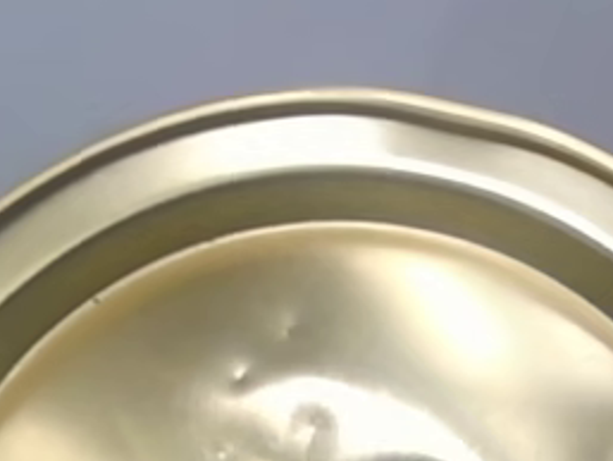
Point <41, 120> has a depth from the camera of 35.0 centimeters.
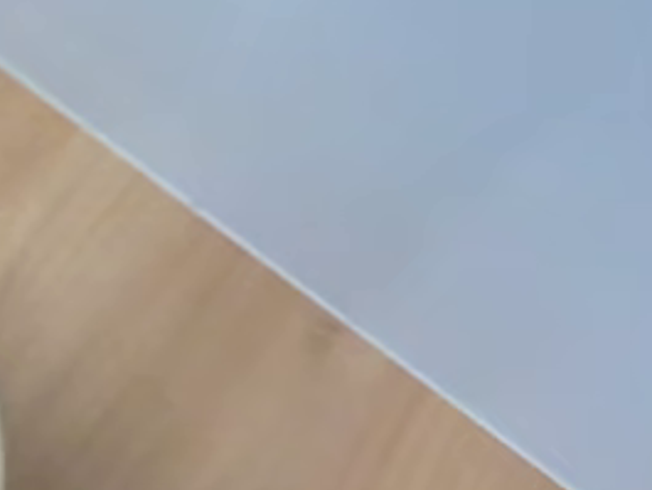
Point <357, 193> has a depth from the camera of 34.3 centimeters.
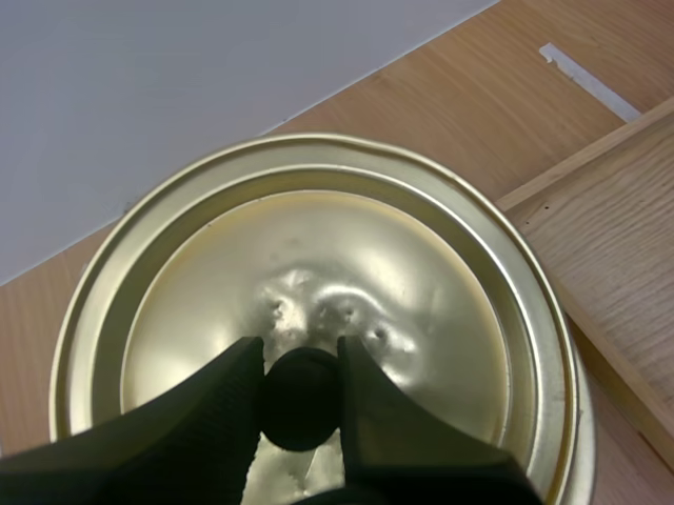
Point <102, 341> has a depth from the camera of 13.7 centimeters.
